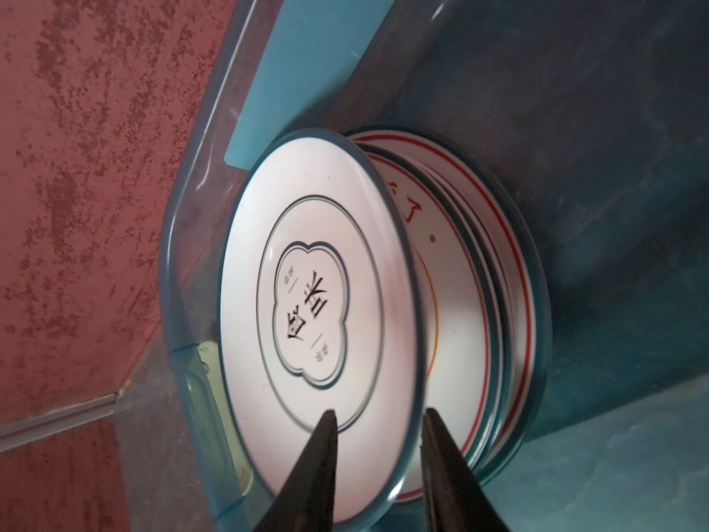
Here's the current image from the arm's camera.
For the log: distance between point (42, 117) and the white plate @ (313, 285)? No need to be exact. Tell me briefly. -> Somewhere around 0.22m.
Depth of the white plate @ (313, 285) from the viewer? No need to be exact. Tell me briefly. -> It's about 0.14m away.
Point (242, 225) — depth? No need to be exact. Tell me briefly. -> The camera is 0.18m from point (242, 225).
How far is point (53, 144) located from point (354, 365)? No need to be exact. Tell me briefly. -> roughly 0.27m
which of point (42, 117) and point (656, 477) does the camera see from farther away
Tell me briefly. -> Point (42, 117) lies farther out.
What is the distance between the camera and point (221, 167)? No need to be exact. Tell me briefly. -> I'd say 0.19m.
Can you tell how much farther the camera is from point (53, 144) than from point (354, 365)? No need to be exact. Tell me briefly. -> Something like 0.11m.
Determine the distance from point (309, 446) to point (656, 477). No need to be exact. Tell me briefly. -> Roughly 0.14m.
